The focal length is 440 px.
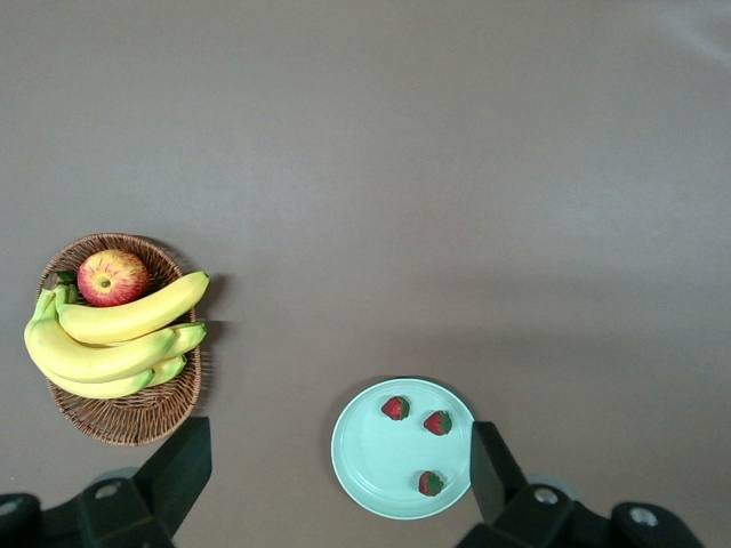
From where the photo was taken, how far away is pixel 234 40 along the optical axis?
1.831 ft

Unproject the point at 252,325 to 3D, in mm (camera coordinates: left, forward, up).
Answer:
(157, 599, -64)

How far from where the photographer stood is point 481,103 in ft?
1.849

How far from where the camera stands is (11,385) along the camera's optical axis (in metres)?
0.610

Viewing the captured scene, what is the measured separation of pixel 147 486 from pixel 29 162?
639 millimetres

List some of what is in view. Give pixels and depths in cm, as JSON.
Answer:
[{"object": "plate", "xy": [364, 461], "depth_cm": 61.1}, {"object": "basket", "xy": [137, 416], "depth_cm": 59.9}]

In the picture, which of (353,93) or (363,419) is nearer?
(353,93)

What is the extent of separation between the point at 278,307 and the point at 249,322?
0.044 m

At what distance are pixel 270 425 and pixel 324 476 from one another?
0.106m

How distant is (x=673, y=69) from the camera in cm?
55.7

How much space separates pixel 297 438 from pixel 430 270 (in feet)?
0.975

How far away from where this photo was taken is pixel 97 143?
573mm

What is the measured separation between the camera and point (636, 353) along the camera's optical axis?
0.596m

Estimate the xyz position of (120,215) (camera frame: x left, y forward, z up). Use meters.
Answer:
(0.330, 0.583, 0.085)

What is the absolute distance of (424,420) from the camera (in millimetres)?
604

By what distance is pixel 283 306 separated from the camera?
23.45 inches
